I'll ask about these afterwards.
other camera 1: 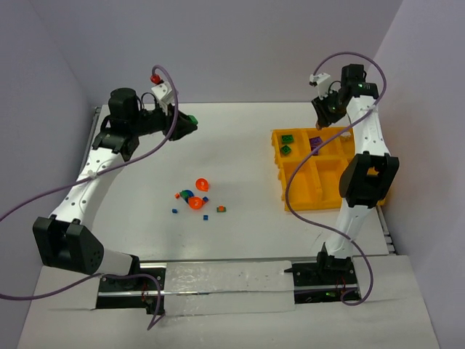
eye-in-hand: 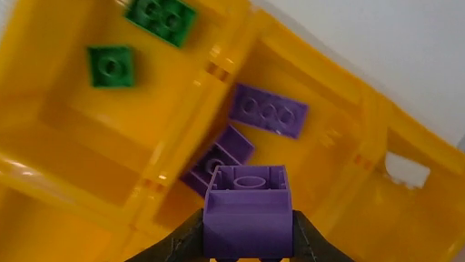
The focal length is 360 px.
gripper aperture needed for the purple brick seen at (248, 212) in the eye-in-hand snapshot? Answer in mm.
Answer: about 32 mm
